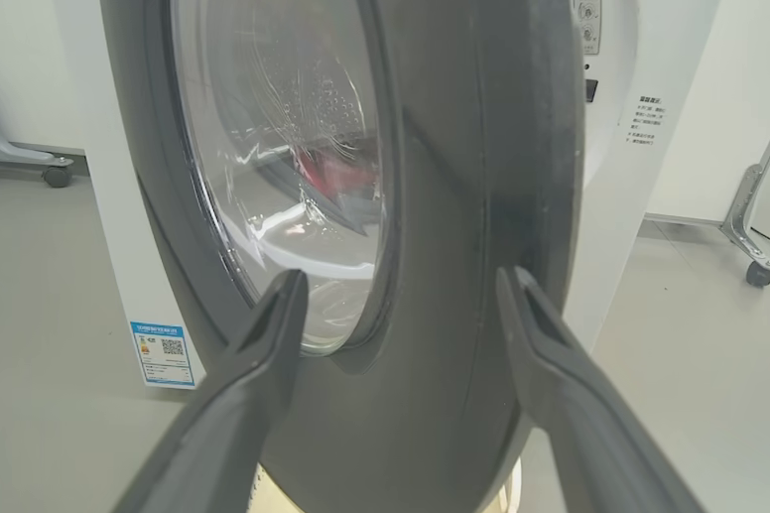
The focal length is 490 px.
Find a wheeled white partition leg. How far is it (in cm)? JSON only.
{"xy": [734, 229], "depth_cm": 115.6}
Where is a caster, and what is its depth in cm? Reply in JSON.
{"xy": [756, 274], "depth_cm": 106.1}
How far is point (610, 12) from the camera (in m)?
0.413
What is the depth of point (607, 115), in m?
0.451
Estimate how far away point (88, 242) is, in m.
0.943
